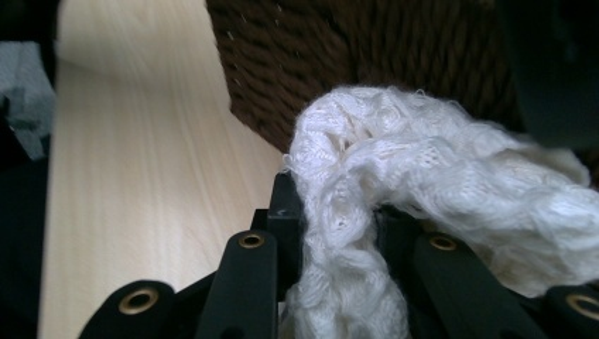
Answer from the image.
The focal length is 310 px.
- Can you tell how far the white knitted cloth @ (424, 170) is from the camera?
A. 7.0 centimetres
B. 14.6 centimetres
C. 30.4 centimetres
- A
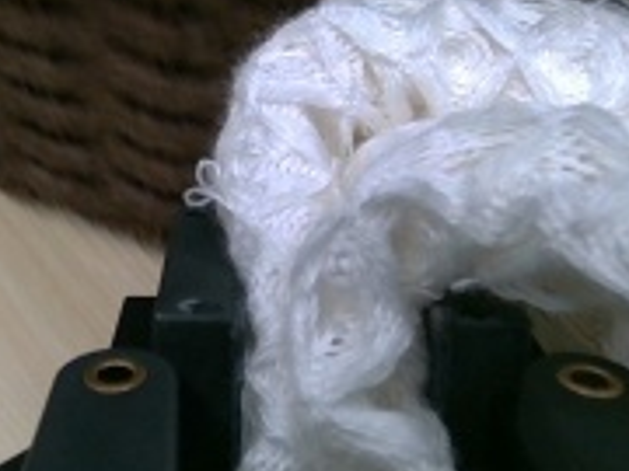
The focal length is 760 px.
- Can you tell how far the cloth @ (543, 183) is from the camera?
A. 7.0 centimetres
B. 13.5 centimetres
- A
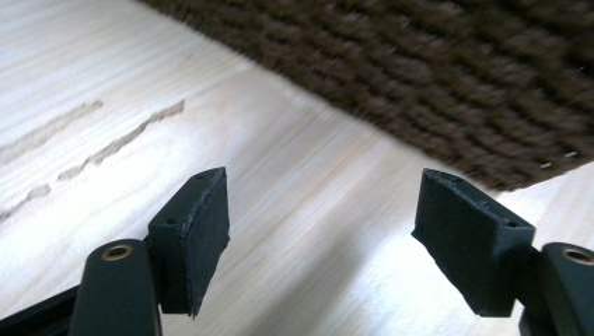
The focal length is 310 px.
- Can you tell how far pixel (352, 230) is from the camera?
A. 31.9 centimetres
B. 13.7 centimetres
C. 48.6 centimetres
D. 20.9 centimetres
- B
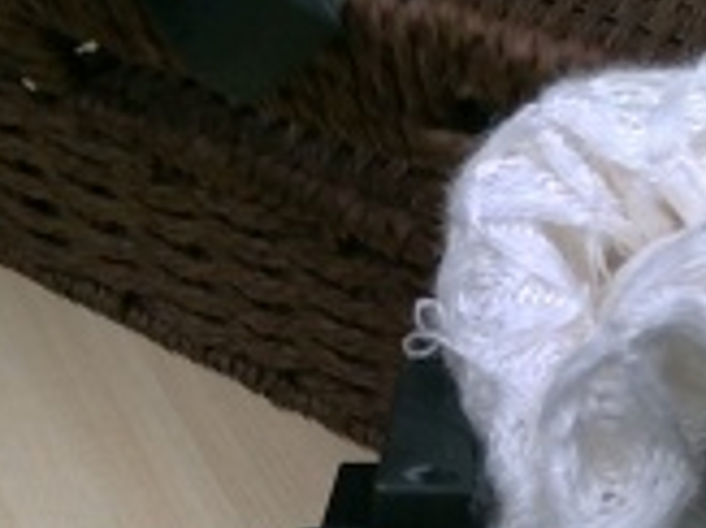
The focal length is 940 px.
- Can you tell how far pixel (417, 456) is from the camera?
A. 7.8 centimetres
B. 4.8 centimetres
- A
